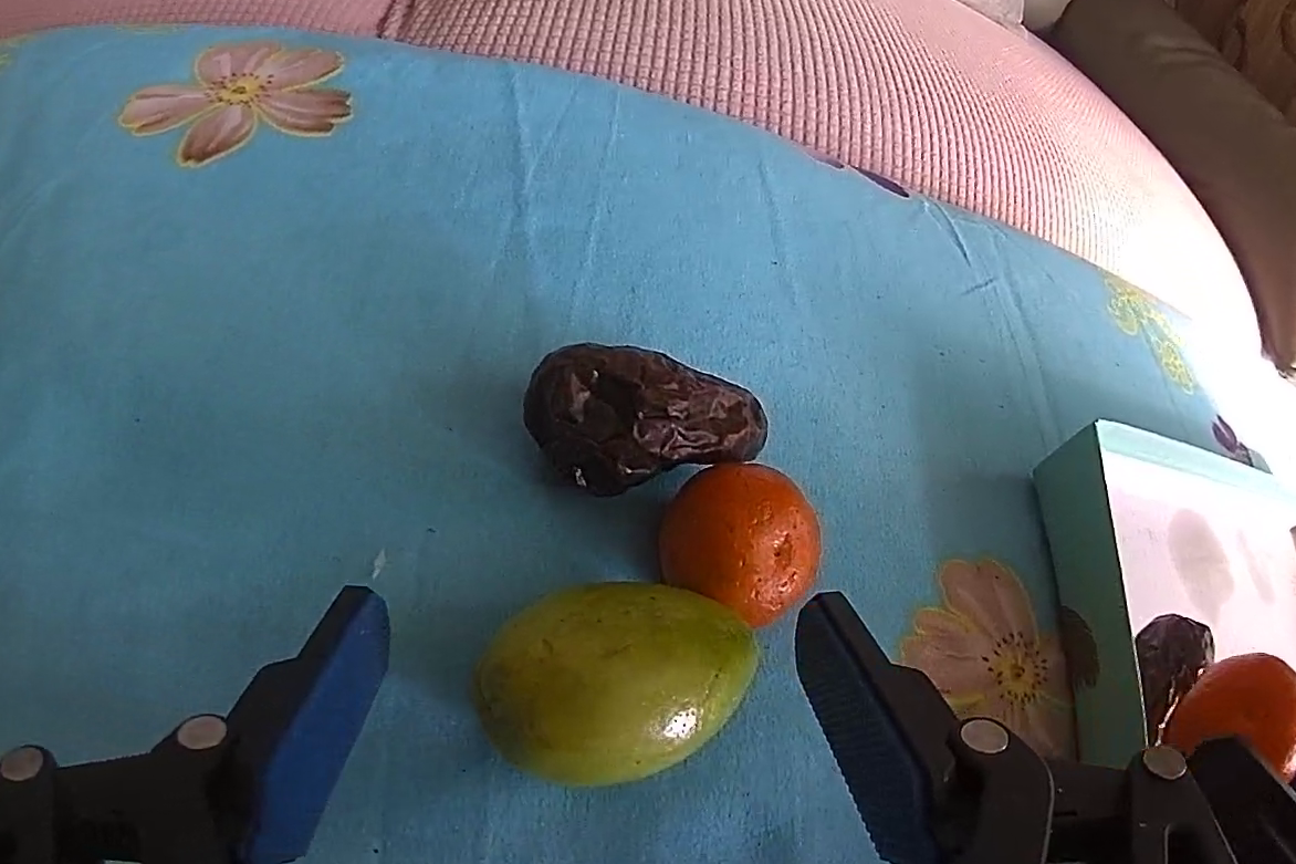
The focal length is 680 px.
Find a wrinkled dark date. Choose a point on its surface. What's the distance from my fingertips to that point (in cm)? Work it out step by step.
Where the fingertips would meet: pixel (586, 591), depth ~ 13.1 cm
Wrinkled dark date: pixel (615, 415), depth ~ 13.6 cm
Forward = object depth - fingertip depth = 13.6 - 13.1 = 0.5 cm
Right of the fingertips ~ 0.6 cm
Down from the fingertips ~ -3.5 cm
Total distance = sqrt(forward**2 + right**2 + down**2) = sqrt(0.5**2 + 0.6**2 + (-3.5)**2) = 3.6 cm
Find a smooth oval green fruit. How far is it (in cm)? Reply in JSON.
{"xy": [603, 685], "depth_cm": 10.5}
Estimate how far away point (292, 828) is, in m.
0.07
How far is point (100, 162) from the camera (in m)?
0.17
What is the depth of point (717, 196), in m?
0.23
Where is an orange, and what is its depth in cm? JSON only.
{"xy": [738, 534], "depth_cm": 13.2}
